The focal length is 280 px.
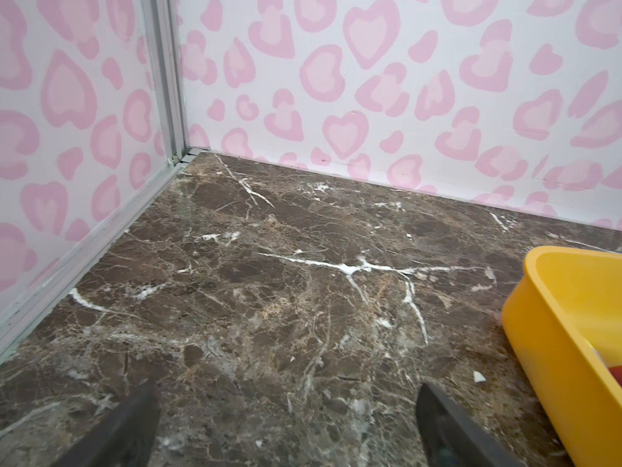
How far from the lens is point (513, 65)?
40.5 cm

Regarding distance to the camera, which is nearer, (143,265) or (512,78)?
(143,265)

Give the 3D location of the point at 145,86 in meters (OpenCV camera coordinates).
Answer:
(-0.249, -0.206, 0.405)

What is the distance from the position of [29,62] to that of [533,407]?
52.0 centimetres

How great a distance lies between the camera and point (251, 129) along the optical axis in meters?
0.486

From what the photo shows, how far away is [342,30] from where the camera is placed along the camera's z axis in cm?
39.7

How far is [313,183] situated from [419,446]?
12.96 inches

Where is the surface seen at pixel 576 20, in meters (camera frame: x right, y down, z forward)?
(0.319, -0.241, 0.374)

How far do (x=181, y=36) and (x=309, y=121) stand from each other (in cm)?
22.7

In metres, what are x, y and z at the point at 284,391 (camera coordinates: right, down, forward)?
(-0.021, 0.112, 0.213)

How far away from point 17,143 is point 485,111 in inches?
22.50

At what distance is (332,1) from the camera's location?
1.250 ft

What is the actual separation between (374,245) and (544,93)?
0.317 metres

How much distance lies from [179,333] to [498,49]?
0.497 m

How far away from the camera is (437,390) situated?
0.090 m

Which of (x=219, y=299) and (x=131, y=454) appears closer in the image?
(x=131, y=454)

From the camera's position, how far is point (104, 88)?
0.332 m

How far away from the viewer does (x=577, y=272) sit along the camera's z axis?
28.9 centimetres

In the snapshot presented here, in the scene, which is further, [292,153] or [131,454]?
[292,153]

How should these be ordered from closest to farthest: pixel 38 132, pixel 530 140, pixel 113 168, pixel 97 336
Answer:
pixel 97 336
pixel 38 132
pixel 113 168
pixel 530 140

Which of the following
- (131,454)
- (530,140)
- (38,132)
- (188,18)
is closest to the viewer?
(131,454)

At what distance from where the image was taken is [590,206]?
0.501m

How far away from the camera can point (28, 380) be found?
0.184 meters
